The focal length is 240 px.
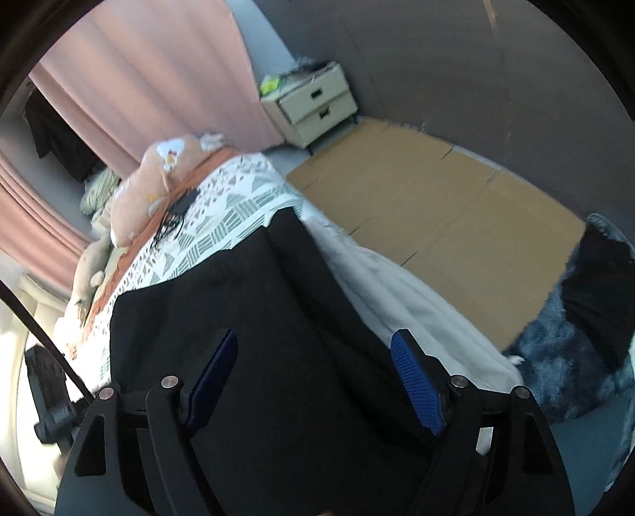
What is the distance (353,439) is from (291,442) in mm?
47

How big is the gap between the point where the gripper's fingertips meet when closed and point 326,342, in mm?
79

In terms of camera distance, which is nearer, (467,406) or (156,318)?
(467,406)

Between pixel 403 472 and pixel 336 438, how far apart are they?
5.8 centimetres

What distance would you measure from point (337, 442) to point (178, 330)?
0.207m

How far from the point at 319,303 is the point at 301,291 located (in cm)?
2.4

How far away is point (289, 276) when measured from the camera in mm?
260

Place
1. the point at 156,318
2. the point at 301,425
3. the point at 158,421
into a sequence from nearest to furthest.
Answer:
the point at 158,421
the point at 301,425
the point at 156,318

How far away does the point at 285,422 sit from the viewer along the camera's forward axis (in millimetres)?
170

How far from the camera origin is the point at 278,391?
0.188 m

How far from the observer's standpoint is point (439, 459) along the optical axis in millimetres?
42

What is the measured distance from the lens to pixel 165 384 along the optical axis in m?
0.067

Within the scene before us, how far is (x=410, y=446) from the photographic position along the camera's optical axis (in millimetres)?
141

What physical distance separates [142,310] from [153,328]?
0.108 ft

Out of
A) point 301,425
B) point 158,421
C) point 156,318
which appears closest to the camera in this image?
point 158,421

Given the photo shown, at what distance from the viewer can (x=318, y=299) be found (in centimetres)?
23.2

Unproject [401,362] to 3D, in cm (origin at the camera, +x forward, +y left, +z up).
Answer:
(10.1, -3.8, -4.1)

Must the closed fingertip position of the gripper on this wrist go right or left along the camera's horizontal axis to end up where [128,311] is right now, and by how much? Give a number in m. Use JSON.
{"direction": "left", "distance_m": 0.249}

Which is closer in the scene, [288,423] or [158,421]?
[158,421]

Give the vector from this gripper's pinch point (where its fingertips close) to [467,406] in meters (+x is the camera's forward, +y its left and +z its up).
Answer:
(-0.072, -0.045, -0.005)

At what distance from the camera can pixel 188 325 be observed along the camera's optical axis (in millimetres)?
254

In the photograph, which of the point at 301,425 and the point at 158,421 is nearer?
the point at 158,421

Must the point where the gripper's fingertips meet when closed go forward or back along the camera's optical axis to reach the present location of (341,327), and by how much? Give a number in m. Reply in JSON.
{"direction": "forward", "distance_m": 0.080}

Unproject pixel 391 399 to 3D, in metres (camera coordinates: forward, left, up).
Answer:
(0.162, -0.057, -0.097)

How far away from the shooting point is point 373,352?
7.49 inches

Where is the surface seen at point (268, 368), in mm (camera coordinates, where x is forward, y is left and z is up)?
(204, 40, -86)

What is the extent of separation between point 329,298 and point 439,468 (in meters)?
0.189
